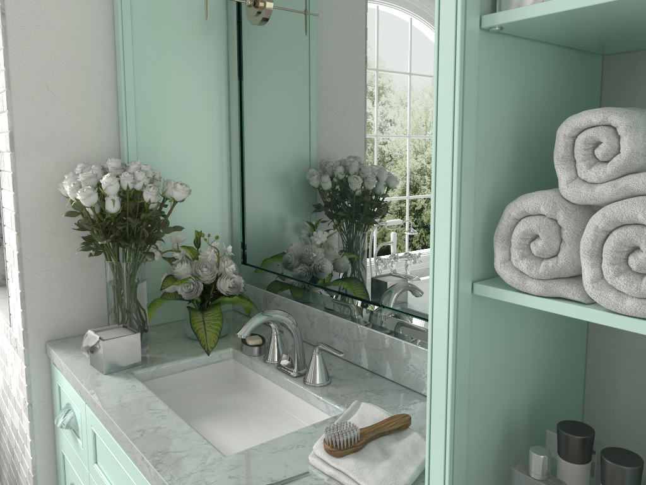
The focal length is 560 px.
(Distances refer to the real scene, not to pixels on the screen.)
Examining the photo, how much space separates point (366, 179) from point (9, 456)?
79.5 inches

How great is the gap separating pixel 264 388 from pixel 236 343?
24 cm

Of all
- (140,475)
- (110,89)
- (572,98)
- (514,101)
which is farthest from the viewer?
(110,89)

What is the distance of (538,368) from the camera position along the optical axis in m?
1.06

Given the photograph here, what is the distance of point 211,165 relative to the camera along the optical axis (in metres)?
2.23

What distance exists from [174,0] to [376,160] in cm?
106

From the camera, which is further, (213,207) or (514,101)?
(213,207)

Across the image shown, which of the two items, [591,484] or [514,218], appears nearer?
[514,218]

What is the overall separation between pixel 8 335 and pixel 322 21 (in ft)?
5.49

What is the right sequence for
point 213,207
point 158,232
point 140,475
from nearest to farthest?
point 140,475
point 158,232
point 213,207

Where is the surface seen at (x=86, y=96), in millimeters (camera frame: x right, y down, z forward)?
(-835, -431, 1976)

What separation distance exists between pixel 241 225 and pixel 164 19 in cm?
83

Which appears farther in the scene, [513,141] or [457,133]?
[513,141]

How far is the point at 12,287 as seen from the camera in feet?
6.60

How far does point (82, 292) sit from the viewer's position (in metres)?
2.03

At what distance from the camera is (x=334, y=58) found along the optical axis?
1.74 m

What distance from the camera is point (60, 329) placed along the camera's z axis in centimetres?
199

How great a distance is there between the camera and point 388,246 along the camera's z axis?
1610 mm

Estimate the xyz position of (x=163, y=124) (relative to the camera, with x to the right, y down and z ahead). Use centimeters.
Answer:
(-60, -36, 210)

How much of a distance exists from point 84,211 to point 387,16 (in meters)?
1.14

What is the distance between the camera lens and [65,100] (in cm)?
193

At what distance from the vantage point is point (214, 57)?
2.20 meters

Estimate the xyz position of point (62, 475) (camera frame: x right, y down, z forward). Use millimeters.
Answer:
(-901, 887, 1936)
